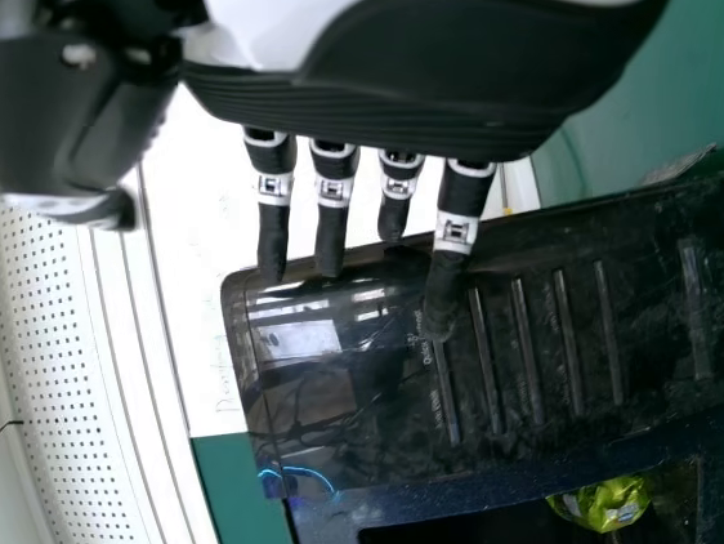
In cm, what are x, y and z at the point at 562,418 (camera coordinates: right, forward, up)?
(8.4, 18.7, -6.2)

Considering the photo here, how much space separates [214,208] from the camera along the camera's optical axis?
0.654 metres

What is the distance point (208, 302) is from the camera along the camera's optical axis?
654mm

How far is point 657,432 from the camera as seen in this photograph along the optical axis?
8.24 inches

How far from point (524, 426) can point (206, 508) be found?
621 mm

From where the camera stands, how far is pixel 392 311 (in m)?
0.194

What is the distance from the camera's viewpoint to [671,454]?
209 millimetres

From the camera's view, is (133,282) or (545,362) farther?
(133,282)

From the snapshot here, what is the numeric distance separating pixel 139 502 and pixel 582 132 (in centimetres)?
76.9

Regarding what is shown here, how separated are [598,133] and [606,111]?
2.8cm

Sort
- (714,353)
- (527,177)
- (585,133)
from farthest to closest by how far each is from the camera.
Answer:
(527,177) → (585,133) → (714,353)

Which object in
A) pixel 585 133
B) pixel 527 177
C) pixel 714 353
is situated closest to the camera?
pixel 714 353

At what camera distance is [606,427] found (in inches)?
7.28

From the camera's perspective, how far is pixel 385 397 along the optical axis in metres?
0.194

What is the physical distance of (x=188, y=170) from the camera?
25.91 inches

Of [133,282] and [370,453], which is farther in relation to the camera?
[133,282]

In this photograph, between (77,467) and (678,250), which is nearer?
(678,250)

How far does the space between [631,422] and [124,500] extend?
73.1 cm

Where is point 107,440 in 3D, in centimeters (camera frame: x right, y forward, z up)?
(-38.6, 65.1, -25.5)

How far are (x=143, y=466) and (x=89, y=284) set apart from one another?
28.4 cm

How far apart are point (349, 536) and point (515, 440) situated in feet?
0.335

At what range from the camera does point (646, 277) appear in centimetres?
18.4

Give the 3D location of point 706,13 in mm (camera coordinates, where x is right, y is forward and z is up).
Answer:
(188, 199, 142)
